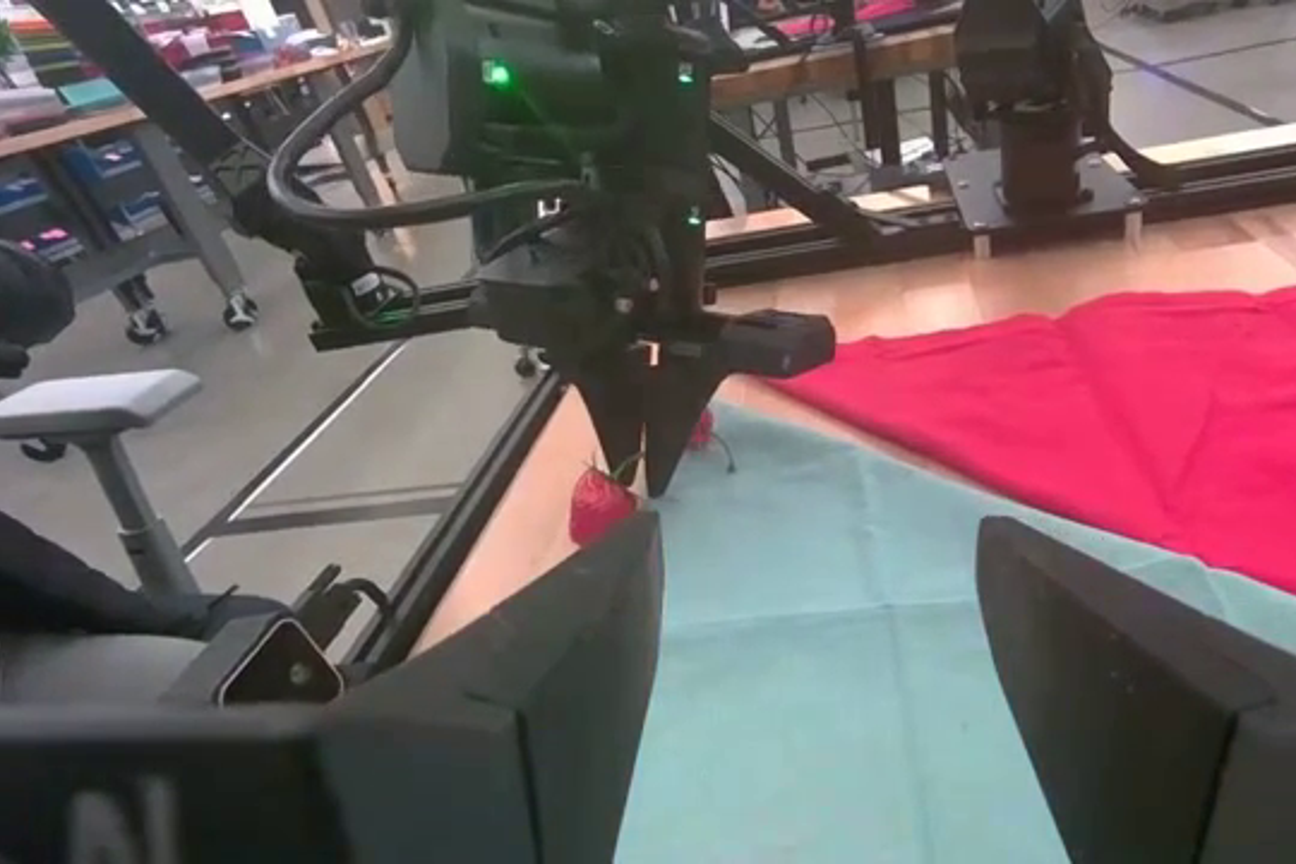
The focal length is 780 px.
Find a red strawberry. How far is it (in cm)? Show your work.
Pixel: (601, 500)
Opposite edges: (569, 532), (618, 483)
Size in pixels = √((618 - 569)² + (532 - 483)²) = 69 px
Physical size ≈ 3.4 cm
Depth = focal length · physical size / size in pixels = 780 · 3.4 / 69 = 38.4 cm
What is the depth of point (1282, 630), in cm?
25.4
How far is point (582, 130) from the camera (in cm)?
30.3
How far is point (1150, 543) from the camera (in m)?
0.301
